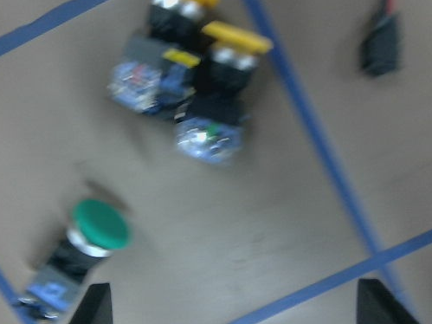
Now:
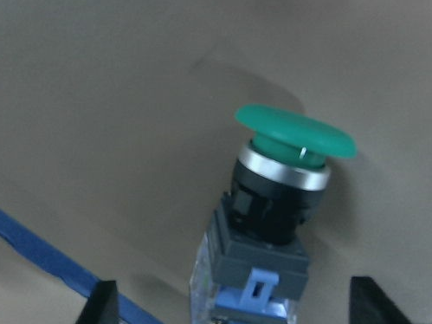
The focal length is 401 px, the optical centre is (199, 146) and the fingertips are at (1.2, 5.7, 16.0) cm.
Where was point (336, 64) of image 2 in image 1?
[156, 193]
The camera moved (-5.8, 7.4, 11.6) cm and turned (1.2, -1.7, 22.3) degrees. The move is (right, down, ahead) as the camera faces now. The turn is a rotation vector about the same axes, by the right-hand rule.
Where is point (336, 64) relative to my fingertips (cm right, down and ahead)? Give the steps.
In image 1: (156, 193)
Lens distortion: small
With the camera's turn undone = (156, 193) rotated by (-1.2, 1.7, -22.3) degrees = (190, 212)
Disparity in y = 212 - 64 = 148 px
Pixels from centre = 212 - 146 = 66 px
Depth = (focal length * move down - pixels from centre * move ahead) / disparity = (401 * 7.4 - 66 * 11.6) / 148 = (2967.4 - 765.6) / 148 = 2201.8 / 148 = 14.9 cm
Right of the camera = (x - centre x) * depth / focal length = (336 - 199) * 14.9 / 401 = 5.1 cm
Down from the camera = (y - centre y) * depth / focal length = (64 - 146) * 14.9 / 401 = -3.0 cm
From the fingertips = (right, down, depth) - fingertips = (5.1, -3.0, 14.9) - (1.2, 5.7, 16.0) = (3.9, -8.7, -1.1) cm
Would closing now pinch that exact spot? no
